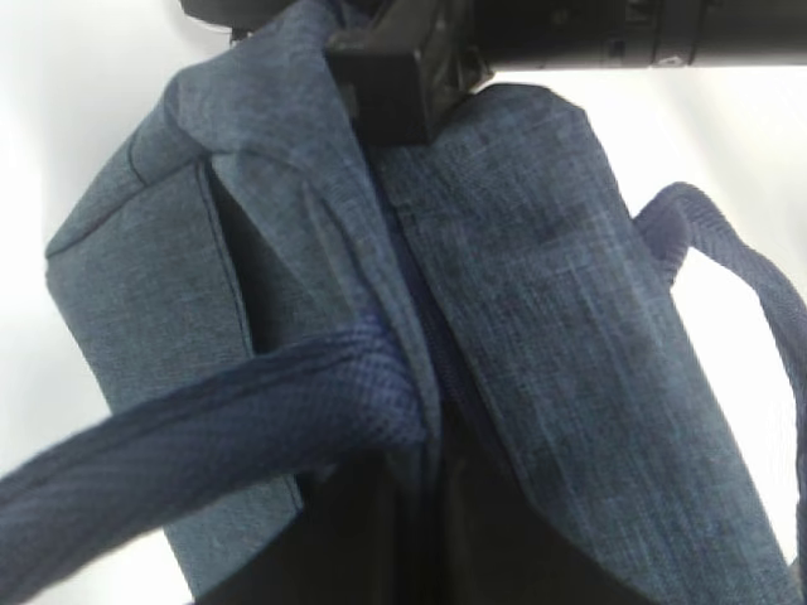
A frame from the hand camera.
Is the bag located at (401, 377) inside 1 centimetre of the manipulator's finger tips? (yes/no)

no

